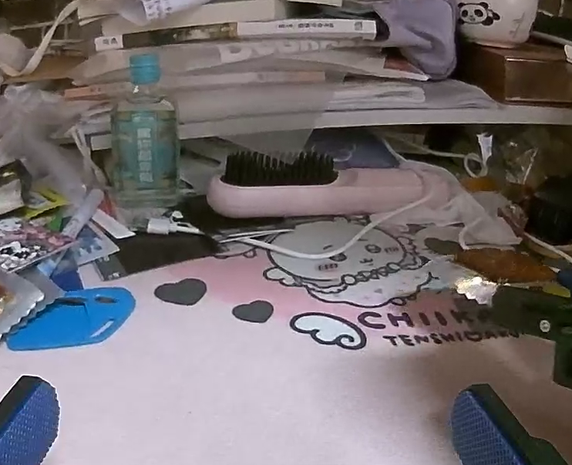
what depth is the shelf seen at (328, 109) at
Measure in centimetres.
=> 37.2 centimeters
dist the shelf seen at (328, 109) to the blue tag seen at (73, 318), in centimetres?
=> 25.0 centimeters
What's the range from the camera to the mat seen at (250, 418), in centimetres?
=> 18.4 centimeters
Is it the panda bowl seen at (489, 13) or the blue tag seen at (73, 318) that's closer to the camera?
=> the blue tag
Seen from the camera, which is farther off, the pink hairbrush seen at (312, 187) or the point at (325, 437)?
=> the pink hairbrush seen at (312, 187)
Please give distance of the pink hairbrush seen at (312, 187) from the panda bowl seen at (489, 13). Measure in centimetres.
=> 27.0 centimeters
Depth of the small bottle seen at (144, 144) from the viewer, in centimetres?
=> 33.6 centimeters
